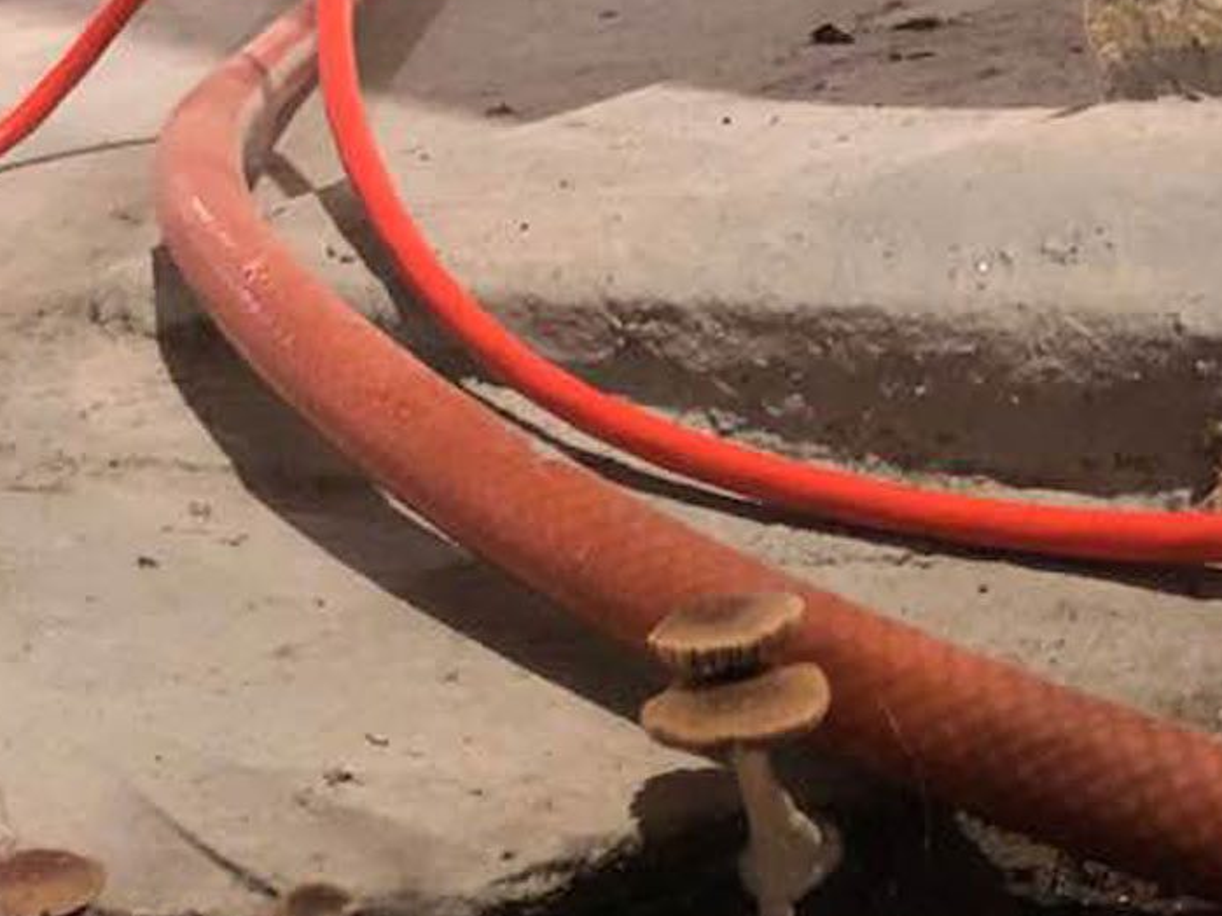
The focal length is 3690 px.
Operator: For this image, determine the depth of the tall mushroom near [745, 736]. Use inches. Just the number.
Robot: 24.6
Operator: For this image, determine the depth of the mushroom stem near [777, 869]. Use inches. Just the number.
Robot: 25.6
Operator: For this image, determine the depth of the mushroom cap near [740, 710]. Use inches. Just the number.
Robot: 24.7
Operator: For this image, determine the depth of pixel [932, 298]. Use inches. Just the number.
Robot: 32.1
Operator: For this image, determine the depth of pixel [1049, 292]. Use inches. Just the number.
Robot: 31.5
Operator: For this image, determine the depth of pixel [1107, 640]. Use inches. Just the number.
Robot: 29.5
